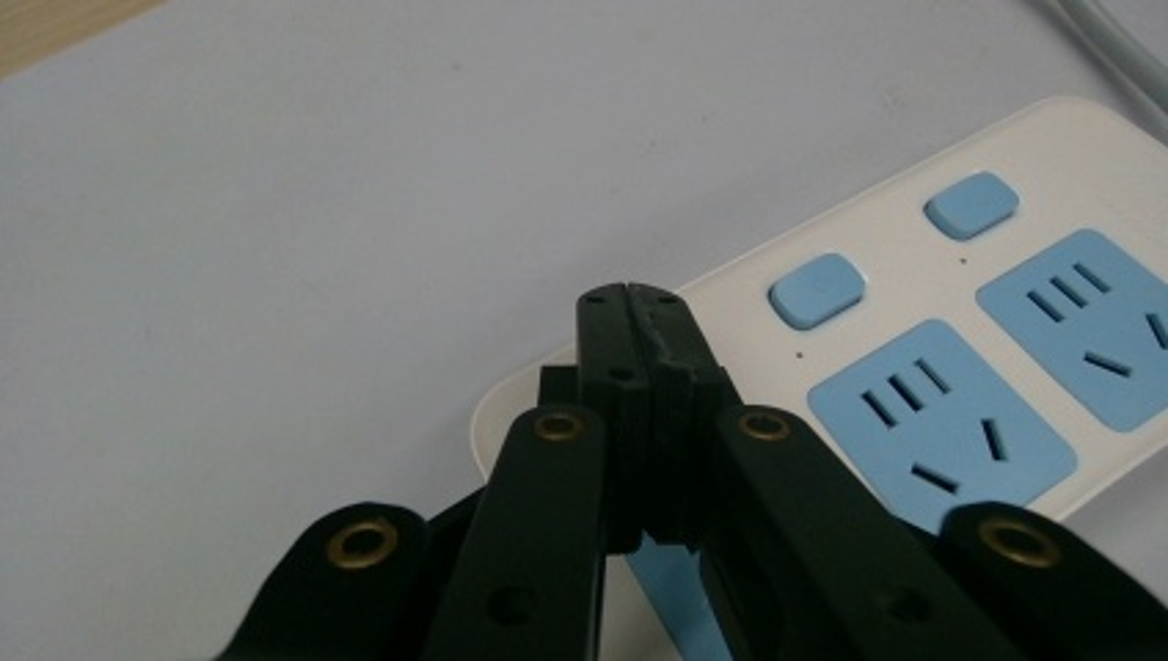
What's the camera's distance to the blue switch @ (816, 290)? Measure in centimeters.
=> Its depth is about 12 cm.
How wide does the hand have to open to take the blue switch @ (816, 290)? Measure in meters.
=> About 0.01 m across.
